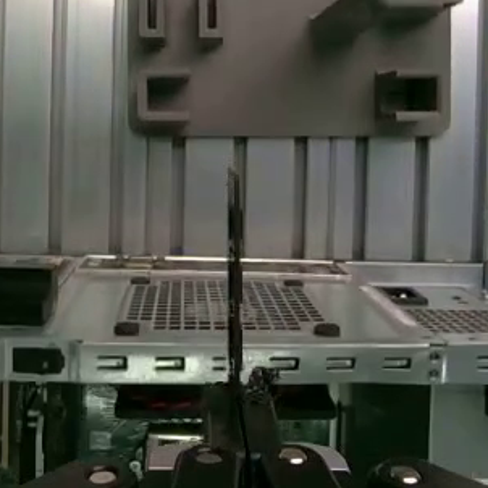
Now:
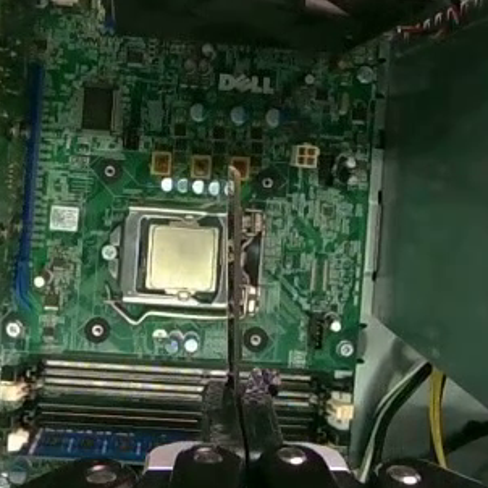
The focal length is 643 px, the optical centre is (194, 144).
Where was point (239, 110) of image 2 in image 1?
hidden
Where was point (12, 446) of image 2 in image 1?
out of view
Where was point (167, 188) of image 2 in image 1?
hidden
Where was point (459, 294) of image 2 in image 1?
out of view
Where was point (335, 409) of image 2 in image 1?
out of view
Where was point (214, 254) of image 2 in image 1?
hidden
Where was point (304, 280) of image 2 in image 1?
hidden
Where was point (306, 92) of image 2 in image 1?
hidden
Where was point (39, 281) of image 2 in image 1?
out of view
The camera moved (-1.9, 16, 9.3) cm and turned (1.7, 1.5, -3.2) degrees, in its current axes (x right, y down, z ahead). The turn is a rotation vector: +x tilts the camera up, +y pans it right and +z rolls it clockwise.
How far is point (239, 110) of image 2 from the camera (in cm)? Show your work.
Same point in image 1: hidden, so can't triangulate
Depth ~ 29.7 cm
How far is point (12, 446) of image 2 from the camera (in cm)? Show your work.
Same point in image 1: out of view, so can't triangulate
Depth ~ 27.5 cm
